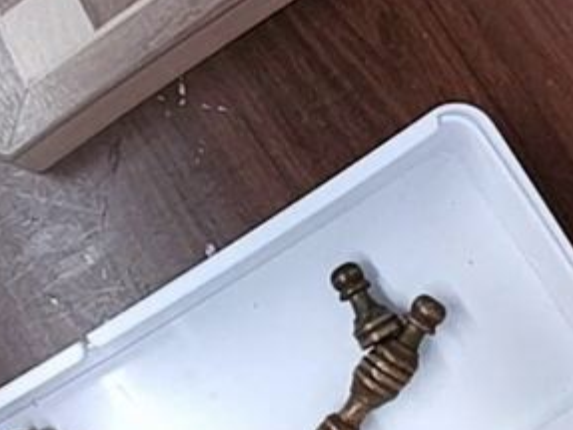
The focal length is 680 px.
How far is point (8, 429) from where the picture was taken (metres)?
about 0.237 metres
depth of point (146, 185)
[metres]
about 0.243 metres
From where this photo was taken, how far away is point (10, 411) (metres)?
about 0.214 metres
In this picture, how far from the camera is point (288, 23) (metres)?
about 0.241 metres
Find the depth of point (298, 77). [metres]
about 0.238 metres
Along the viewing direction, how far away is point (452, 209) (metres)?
about 0.221 metres
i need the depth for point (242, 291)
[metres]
about 0.229 metres
